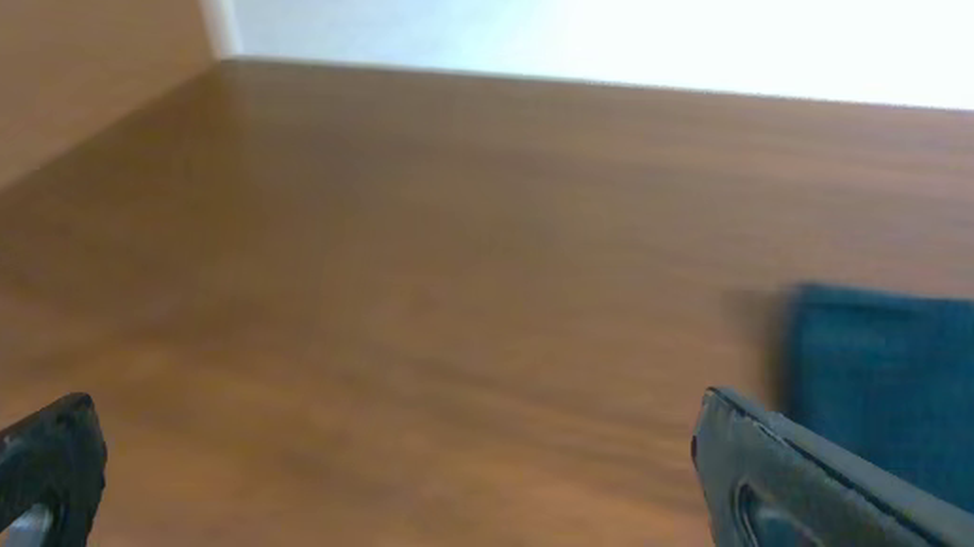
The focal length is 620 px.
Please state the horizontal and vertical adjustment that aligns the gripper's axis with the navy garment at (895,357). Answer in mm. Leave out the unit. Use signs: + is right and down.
[+234, +119]
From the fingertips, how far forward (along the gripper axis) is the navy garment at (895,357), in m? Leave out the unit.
0.158
